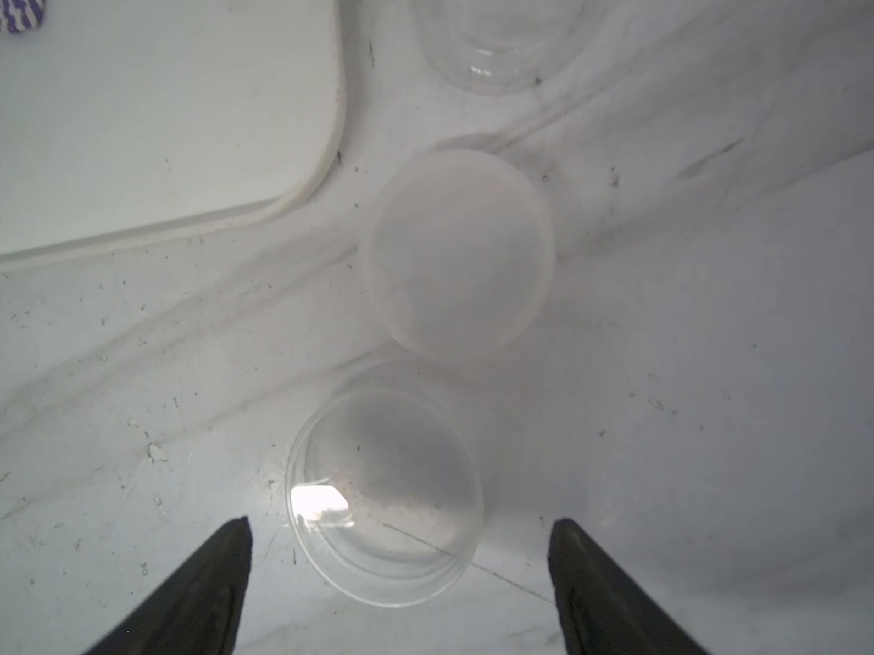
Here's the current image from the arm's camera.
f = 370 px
In the tool frame, where vertically is the frosted lid seen at <460, 251> compared with the gripper's line of pointing (cm)? Answer: Up by 5.7 cm.
How much do the fingers need to go left or right to get in line with the frosted lid seen at <460, 251> (cm)? Answer: Right by 1.8 cm.
How far away along the pointing direction is the frosted lid seen at <460, 251> from the gripper fingertips (cm)? Answer: Roughly 5.1 cm.
